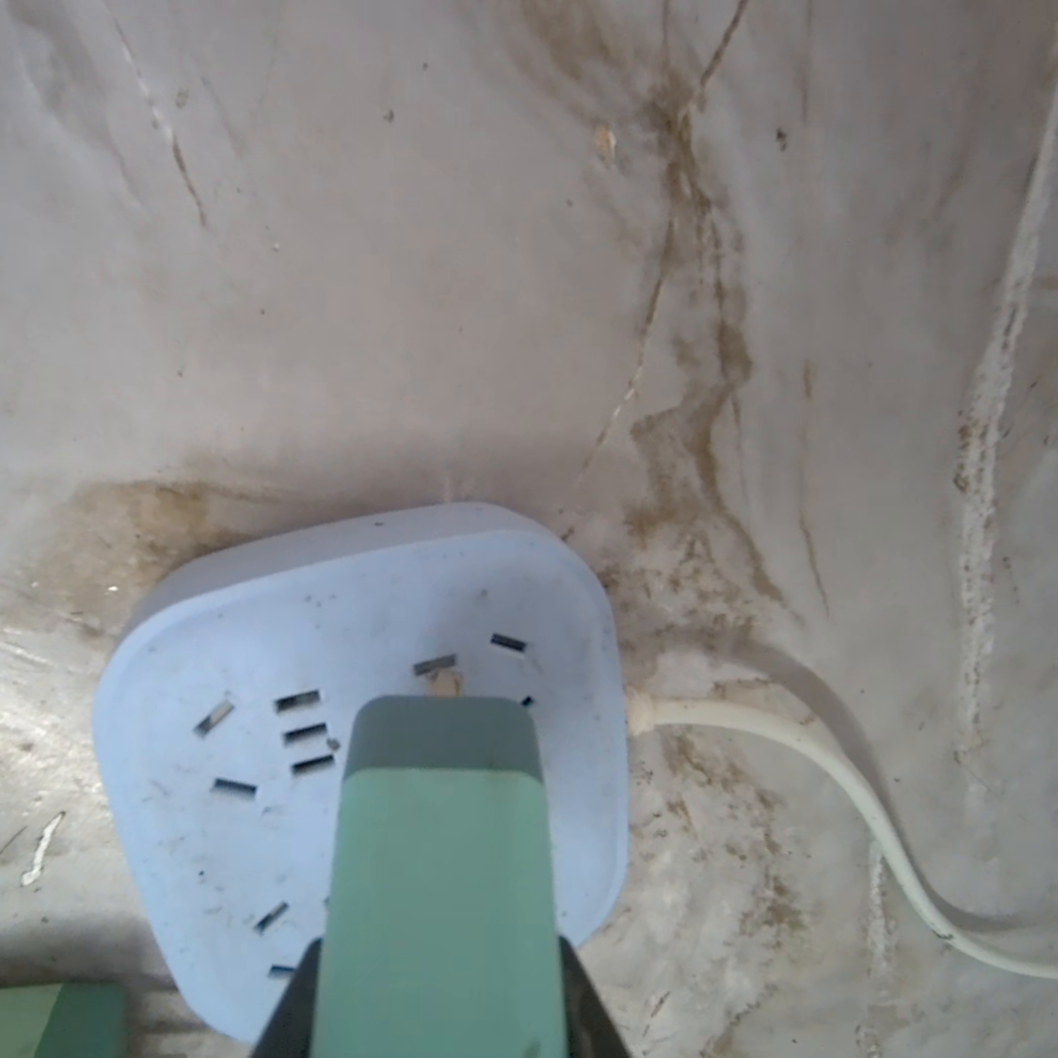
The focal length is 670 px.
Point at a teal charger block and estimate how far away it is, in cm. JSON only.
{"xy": [437, 1047], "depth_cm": 6.2}
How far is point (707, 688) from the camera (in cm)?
17.2
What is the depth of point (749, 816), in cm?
18.8
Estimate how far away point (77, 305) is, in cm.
11.9
